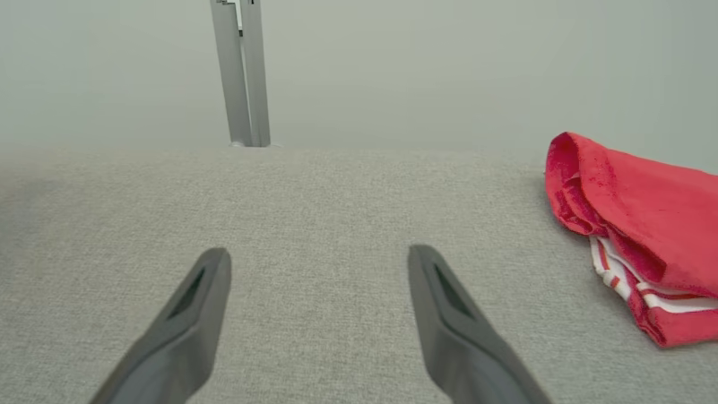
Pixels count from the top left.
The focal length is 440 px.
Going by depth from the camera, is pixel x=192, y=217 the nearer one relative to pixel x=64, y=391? No
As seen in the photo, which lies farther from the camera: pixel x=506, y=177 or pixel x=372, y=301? Pixel x=506, y=177
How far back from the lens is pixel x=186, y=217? 12.8 inches
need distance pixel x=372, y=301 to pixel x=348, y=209 4.0 inches
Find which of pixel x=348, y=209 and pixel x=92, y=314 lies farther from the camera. Pixel x=348, y=209
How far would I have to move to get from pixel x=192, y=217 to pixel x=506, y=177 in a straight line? 10.8 inches
